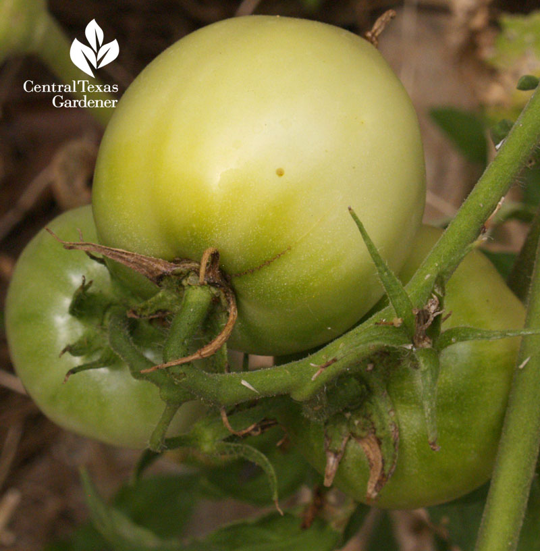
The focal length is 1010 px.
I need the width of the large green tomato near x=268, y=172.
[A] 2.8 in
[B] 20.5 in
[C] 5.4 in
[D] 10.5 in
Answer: [A]
